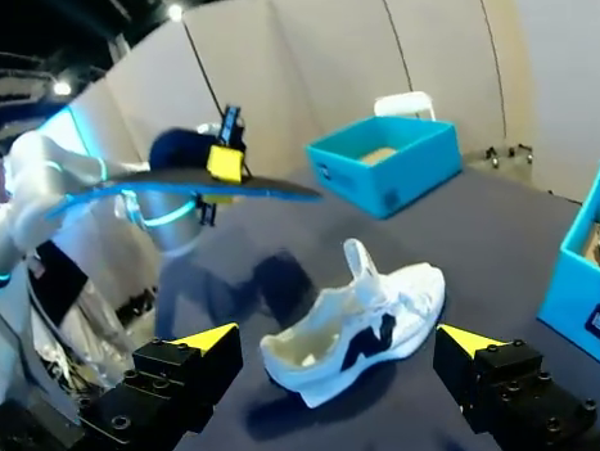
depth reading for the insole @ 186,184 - 0.16 m.
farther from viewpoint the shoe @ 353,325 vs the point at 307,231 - The point at 307,231.
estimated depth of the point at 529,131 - 1.68 m.
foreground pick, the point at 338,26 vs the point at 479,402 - The point at 479,402.
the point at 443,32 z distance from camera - 1.49 m.
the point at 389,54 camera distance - 1.69 m.
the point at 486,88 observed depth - 1.65 m.
